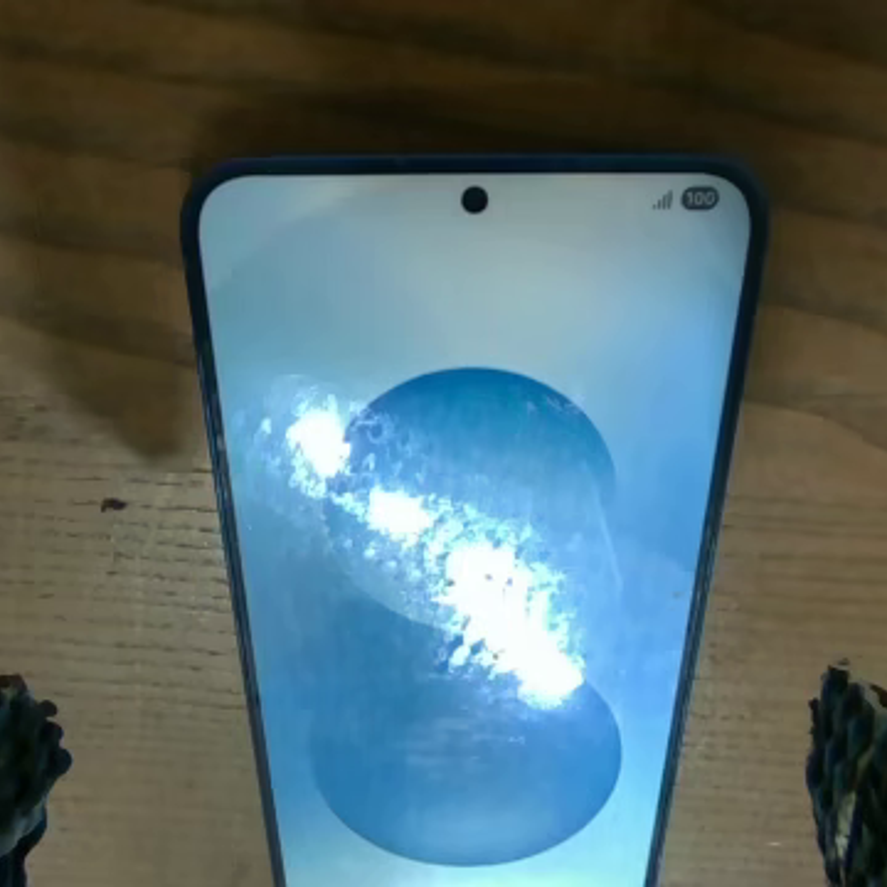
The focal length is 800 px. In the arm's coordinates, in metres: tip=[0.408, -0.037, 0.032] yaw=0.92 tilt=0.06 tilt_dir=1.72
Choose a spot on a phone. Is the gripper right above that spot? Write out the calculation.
Phone: at (474, 311)
Spot straight below the gripper: (420, 579)
Error right in the image ≈ 0.006 m
Error up in the image ≈ 0.043 m
Image right, in the arm's axes = (cos(yaw), sin(yaw)) = (cos(0.92), sin(0.92)) = (0.606, 0.796)
Image up, in the arm's axes = (-sin(yaw), cos(yaw)) = (-0.796, 0.606)
Move = error right × image right + error up × image up = 0.006 × (0.606, 0.796) + 0.043 × (-0.796, 0.606) = (-0.031, 0.031) m
Goal = tip + move = (0.408, -0.037) + (-0.031, 0.031) = (0.377, -0.006) m
Length of the move = √((-0.031)² + 0.031²) = 0.044 m
Lined up (within 0.02 m)? 0.044 ≥ 0.02, so no
